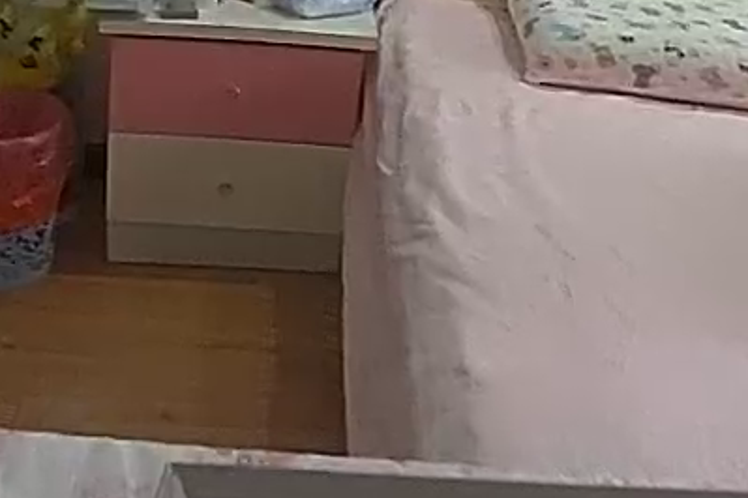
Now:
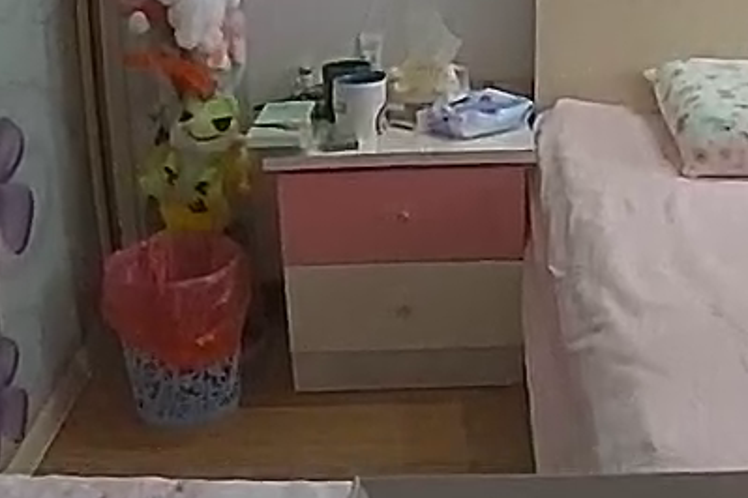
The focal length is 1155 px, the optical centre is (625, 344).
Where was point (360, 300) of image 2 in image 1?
[183, 173]
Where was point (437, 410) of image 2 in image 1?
[248, 293]
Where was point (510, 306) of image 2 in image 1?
[333, 195]
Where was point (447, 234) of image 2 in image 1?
[276, 114]
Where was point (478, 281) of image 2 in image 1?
[303, 165]
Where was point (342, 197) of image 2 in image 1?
[175, 66]
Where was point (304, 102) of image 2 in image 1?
out of view
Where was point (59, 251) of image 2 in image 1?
out of view
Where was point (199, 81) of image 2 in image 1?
out of view
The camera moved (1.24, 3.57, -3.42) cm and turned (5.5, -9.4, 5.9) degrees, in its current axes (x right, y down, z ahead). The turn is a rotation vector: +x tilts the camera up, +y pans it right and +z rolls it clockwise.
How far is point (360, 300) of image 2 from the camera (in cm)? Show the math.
Same point in image 1: (183, 173)
Lens distortion: too large to triangulate
Depth by eye: about 201.4 cm
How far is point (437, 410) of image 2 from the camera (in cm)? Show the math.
Same point in image 1: (248, 293)
Lens distortion: too large to triangulate
Depth by eye: about 203.7 cm
